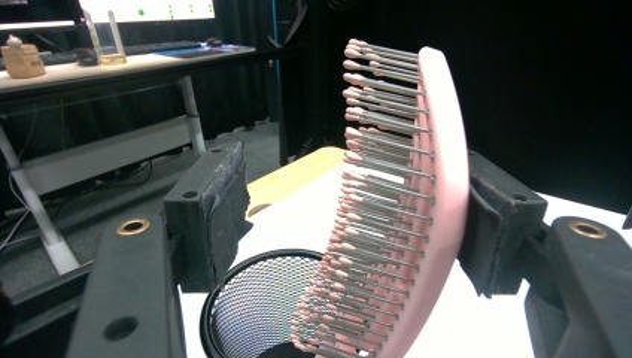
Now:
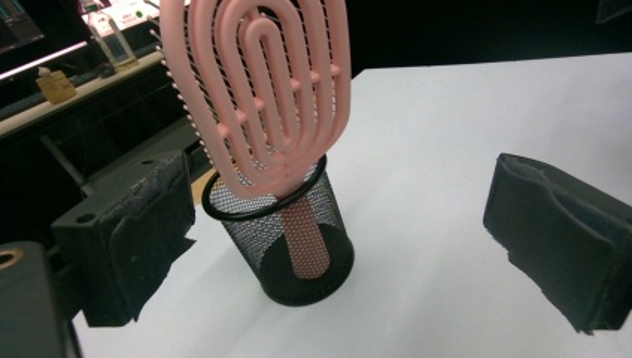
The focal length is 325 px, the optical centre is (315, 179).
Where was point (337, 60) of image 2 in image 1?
moved
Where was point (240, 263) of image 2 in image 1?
out of view
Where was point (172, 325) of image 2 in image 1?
out of view
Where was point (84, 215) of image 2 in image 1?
on the gripper
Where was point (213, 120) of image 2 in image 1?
moved
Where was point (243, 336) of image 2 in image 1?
out of view
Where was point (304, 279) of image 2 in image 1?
out of view
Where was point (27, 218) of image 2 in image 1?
out of view
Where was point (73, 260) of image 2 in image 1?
on the gripper
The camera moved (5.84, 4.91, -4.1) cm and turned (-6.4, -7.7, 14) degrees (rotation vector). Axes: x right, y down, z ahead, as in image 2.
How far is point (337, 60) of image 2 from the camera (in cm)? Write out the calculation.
Match in image 1: it moved, so can't triangulate
Depth ≈ 14.9 cm
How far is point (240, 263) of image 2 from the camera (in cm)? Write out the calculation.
Match in image 1: out of view, so can't triangulate
Depth ≈ 30.6 cm
